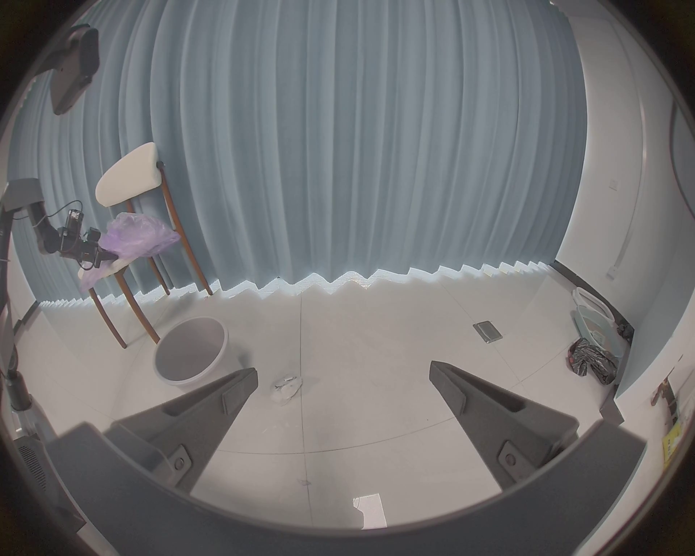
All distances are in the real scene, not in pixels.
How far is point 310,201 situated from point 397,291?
595 mm

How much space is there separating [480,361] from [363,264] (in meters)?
0.694

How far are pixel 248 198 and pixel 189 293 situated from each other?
0.695 metres

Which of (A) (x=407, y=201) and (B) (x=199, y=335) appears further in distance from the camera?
(A) (x=407, y=201)

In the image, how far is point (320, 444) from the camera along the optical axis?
39.9cm

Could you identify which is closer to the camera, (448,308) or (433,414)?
(433,414)

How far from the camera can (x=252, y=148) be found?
616mm

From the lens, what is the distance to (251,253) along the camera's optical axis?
803mm

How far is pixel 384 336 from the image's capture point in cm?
70.4

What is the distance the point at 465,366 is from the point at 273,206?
987 millimetres

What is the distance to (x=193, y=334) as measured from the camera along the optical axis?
1.543 feet

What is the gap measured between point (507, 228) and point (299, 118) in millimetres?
1258

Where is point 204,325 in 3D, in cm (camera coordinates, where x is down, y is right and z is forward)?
(14.6, -44.0, 48.5)

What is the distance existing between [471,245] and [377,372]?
90.3cm

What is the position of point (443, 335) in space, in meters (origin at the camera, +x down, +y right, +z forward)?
(0.229, 0.391, 0.688)

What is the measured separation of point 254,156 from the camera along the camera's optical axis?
0.640m

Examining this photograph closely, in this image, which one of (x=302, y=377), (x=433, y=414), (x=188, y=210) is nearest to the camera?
(x=433, y=414)

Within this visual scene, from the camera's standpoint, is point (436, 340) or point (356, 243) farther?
point (356, 243)

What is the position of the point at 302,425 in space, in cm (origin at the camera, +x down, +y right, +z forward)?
(41.6, -12.4, 44.0)

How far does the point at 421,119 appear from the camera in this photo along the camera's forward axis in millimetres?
599

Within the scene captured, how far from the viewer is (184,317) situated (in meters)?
0.747

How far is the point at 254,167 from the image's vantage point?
66.0 cm

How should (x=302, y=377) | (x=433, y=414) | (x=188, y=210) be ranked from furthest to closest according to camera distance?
(x=188, y=210)
(x=302, y=377)
(x=433, y=414)
